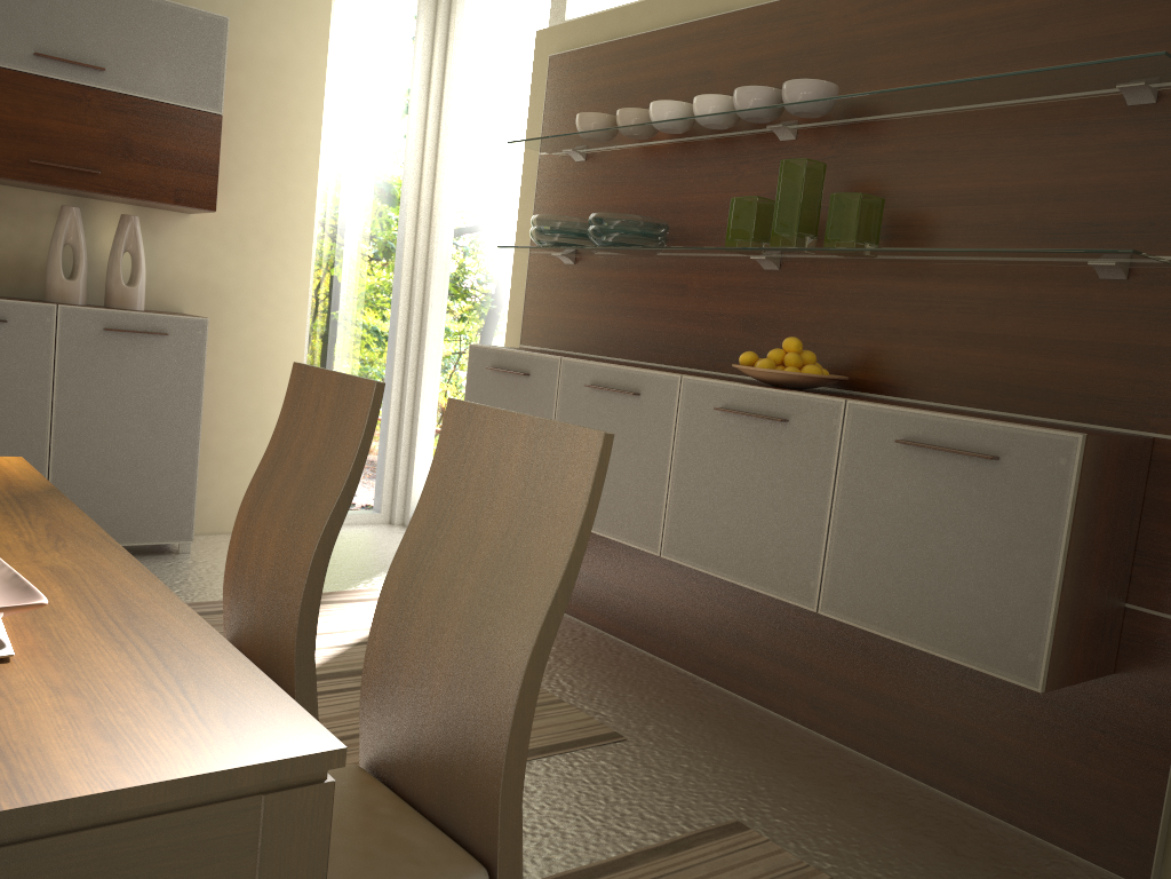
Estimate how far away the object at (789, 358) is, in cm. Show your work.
Edges: (738, 362), (828, 372)
Physical size ≈ 26.6 cm
Size in the image = √((828 − 738)² + (372 − 362)²) = 91 px
Focal length ≈ 1010 px
Depth = focal length × physical size ÷ size in the image = 1010 × 26.6 ÷ 91 = 295.2 cm
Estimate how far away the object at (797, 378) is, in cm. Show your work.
Edges: (733, 367), (848, 379)
Physical size ≈ 33.9 cm
Size in the image = √((848 − 733)² + (379 − 367)²) = 116 px
Depth = focal length × physical size ÷ size in the image = 1010 × 33.9 ÷ 116 = 295.2 cm
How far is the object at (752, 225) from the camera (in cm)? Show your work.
Edges: (749, 196), (749, 247)
Physical size ≈ 15.9 cm
Size in the image = 247 − 196 = 51 px
Depth = focal length × physical size ÷ size in the image = 1010 × 15.9 ÷ 51 = 314.9 cm
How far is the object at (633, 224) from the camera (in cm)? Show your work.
Edges: (588, 220), (668, 226)
Physical size ≈ 28.4 cm
Size in the image = √((668 − 588)² + (226 − 220)²) = 80 px
Depth = focal length × physical size ÷ size in the image = 1010 × 28.4 ÷ 80 = 358.6 cm
